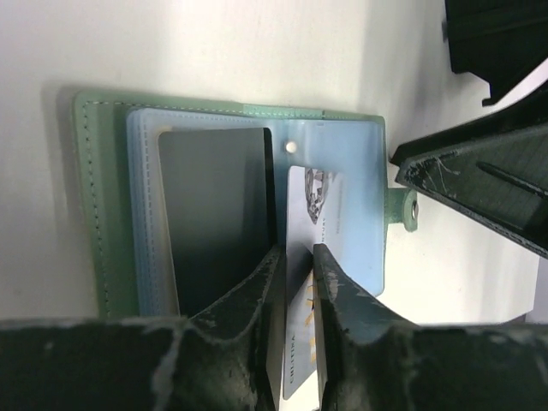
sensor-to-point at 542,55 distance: 8.7 inches
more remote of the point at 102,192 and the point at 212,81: the point at 212,81
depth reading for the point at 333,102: 6.9 inches
